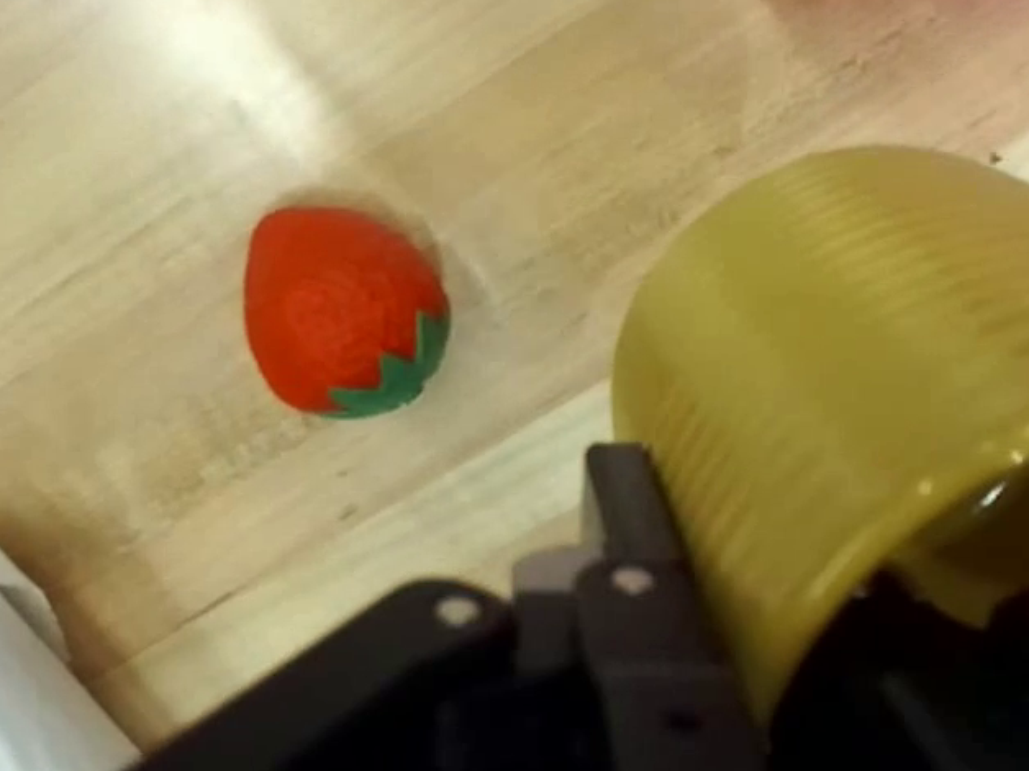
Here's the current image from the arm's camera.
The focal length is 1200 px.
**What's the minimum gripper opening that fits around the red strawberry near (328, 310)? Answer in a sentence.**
I'd estimate 4.5 cm.

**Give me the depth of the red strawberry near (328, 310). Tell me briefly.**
Close to 25.1 cm.

